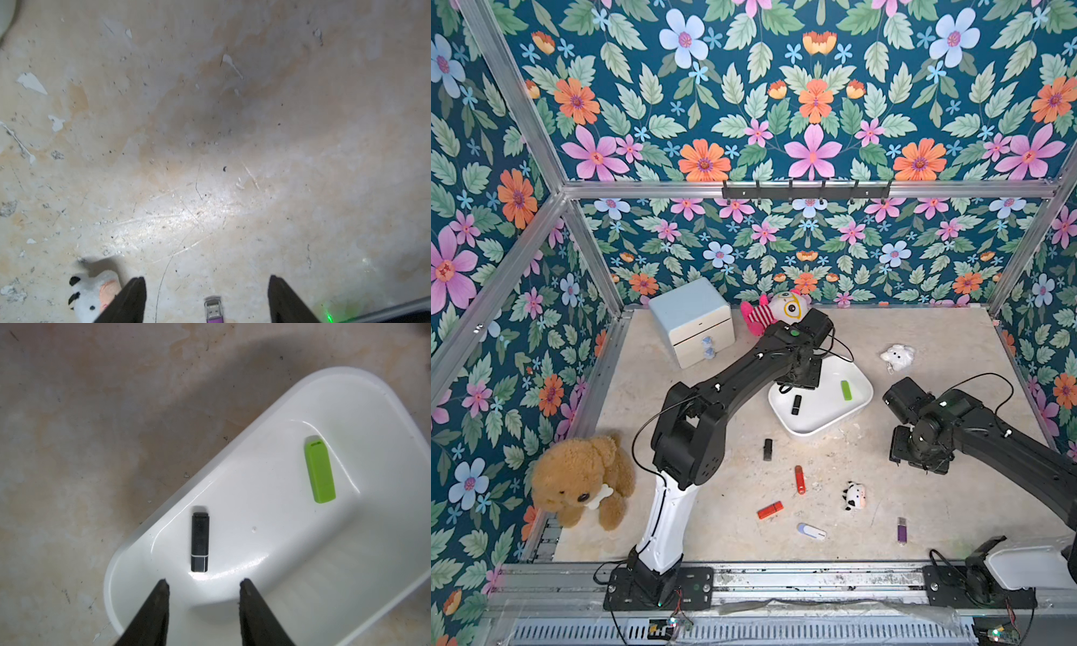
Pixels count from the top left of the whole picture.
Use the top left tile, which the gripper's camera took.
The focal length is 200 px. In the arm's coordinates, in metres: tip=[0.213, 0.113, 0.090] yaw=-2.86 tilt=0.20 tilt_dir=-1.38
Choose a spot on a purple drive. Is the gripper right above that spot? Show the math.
Purple drive: at (214, 322)
Going straight down, the gripper lands at: (197, 211)
Gap right in the picture ≈ 0.018 m
Gap up in the picture ≈ -0.114 m
Picture right, in the arm's axes = (cos(yaw), sin(yaw)) = (cos(-2.86), sin(-2.86)) = (-0.961, -0.278)
Picture up, in the arm's axes = (-sin(yaw), cos(yaw)) = (0.278, -0.961)
Move = gap right × picture right + gap up × picture up = 0.018 × (-0.961, -0.278) + (-0.114) × (0.278, -0.961) = (-0.049, 0.105) m
Target = tip + move = (0.213, 0.113) + (-0.049, 0.105) = (0.164, 0.218) m
Length of the move = √((-0.049)² + 0.105²) = 0.116 m
Lined up (within 0.02 m)? 0.116 ≥ 0.02, so no
